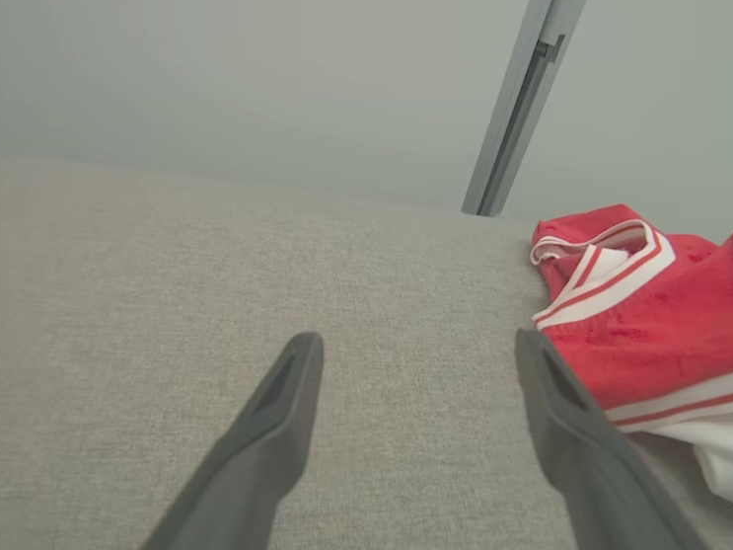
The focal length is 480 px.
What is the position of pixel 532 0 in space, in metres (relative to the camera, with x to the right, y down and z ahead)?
(0.201, -0.334, 0.587)

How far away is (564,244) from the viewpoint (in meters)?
0.32

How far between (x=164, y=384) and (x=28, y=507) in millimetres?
58

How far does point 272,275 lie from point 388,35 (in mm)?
433

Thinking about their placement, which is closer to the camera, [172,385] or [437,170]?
[172,385]

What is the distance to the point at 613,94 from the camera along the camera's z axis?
2.172 feet

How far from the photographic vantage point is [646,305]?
224mm

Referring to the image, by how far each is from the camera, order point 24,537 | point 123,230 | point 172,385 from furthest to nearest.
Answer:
point 123,230 > point 172,385 > point 24,537

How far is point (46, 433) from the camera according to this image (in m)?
0.17

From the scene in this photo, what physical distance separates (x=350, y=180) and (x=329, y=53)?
0.16 meters

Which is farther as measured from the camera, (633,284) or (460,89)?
(460,89)

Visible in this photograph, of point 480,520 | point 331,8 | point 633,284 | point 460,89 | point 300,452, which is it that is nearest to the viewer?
point 300,452

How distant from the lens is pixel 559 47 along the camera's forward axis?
0.62 m

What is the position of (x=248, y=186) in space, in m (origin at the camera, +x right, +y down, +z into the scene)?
(-0.088, -0.066, 0.387)

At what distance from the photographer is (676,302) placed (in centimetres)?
21.8

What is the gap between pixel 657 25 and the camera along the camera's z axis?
0.61 metres

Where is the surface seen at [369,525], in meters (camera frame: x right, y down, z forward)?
(0.001, 0.087, 0.162)

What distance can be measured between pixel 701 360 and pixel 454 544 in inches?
4.99

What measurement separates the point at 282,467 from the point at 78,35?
62.4 cm

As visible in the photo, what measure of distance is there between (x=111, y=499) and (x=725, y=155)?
0.91m

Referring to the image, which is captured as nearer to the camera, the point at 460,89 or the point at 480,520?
the point at 480,520

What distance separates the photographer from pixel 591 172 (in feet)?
2.38

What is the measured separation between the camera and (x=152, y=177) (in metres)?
0.36
